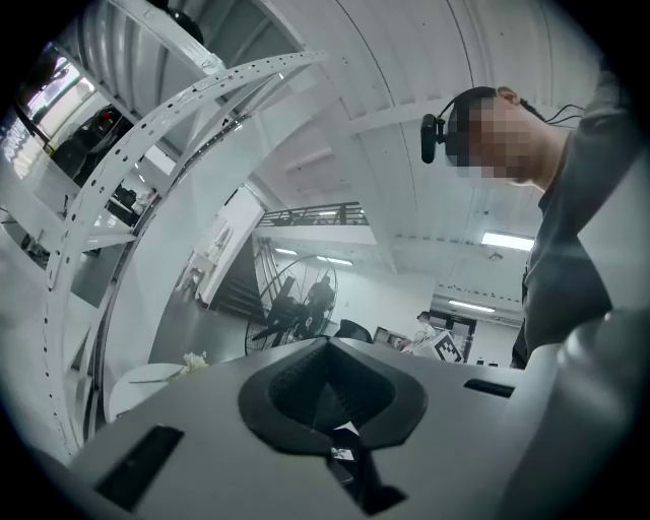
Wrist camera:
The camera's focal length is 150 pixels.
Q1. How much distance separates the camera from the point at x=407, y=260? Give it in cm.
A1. I'd say 315.0 cm.

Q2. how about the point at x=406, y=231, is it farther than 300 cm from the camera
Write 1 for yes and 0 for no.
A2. 0

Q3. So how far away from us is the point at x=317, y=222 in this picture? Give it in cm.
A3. Roughly 430.9 cm.

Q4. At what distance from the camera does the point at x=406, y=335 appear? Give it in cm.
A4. The camera is 277.8 cm from the point at x=406, y=335.

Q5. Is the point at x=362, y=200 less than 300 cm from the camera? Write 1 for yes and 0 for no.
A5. 1

